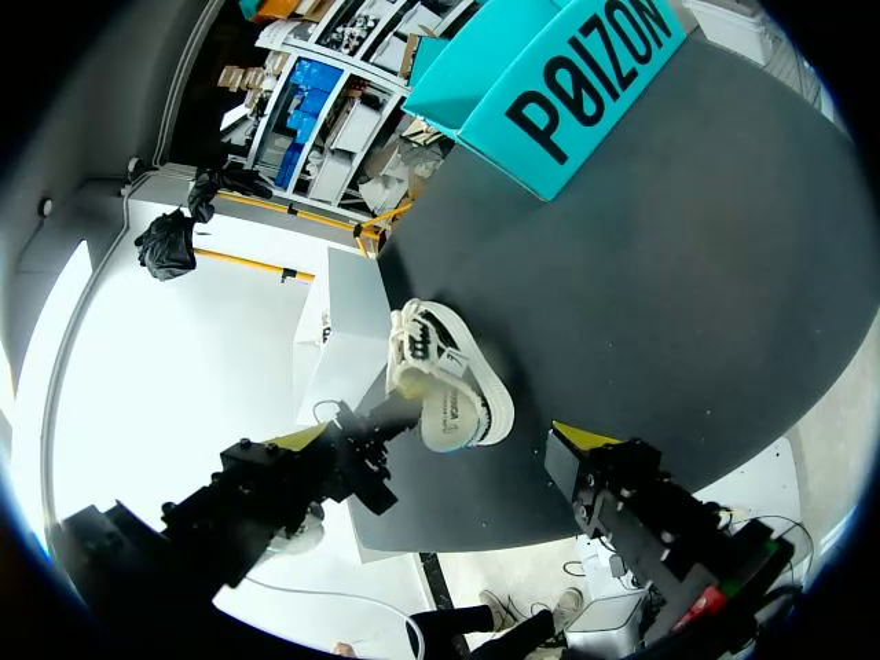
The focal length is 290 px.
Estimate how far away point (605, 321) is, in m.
0.249
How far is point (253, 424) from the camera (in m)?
1.267
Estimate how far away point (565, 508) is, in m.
0.237
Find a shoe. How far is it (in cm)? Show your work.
Pixel: (447, 378)
Edges: (410, 399), (482, 353)
Size in the image = sqrt((482 - 410)**2 + (399 - 353)**2) = 85 px
True size ~ 10.1 cm
Distance = focal length * true size / size in the image = 290 * 10.1 / 85 = 34.5 cm
